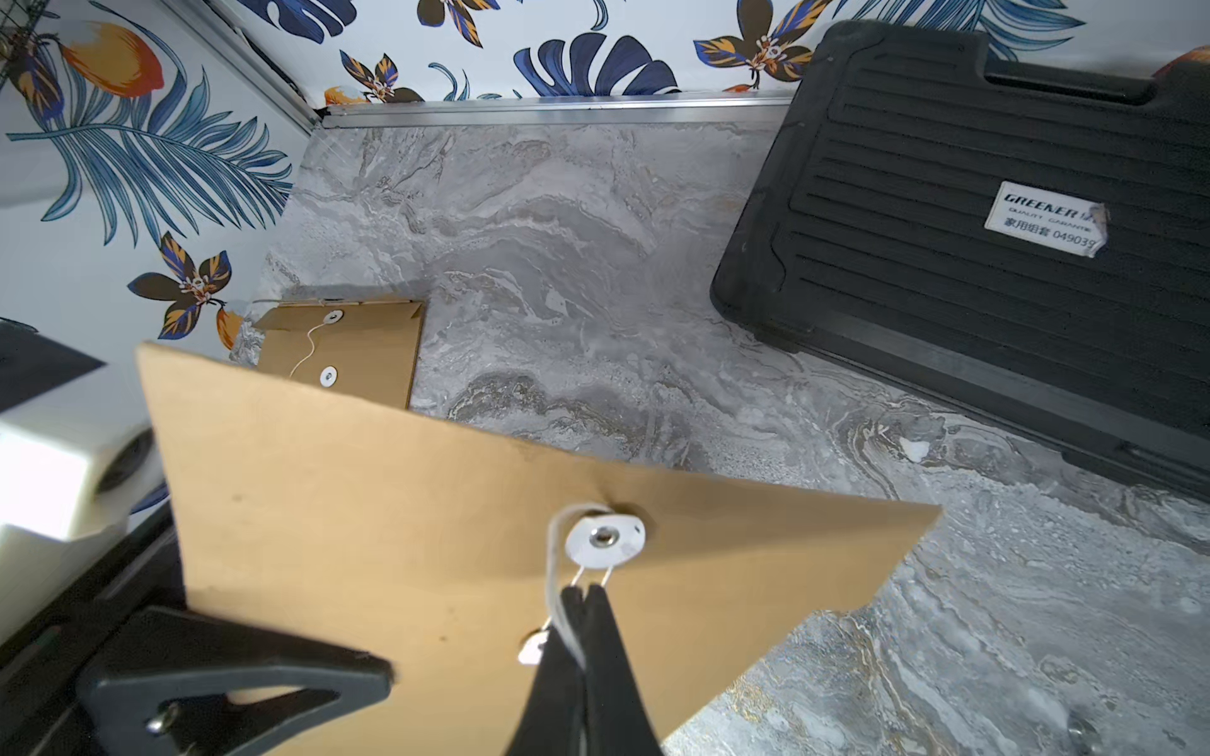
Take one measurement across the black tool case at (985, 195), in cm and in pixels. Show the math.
True size ≈ 27.6 cm
Edge pixels: (958, 406), (1003, 61)
Size in pixels = √((1003 - 958)² + (406 - 61)²) = 348 px
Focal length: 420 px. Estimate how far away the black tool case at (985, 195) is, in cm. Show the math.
Depth = focal length · true size / size in pixels = 420 · 27.6 / 348 = 33.3 cm
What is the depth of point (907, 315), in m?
0.32
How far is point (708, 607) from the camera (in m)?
0.14
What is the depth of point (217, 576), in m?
0.13
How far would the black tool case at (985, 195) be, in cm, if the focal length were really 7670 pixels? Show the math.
Depth = focal length · true size / size in pixels = 7670 · 27.6 / 348 = 608.3 cm
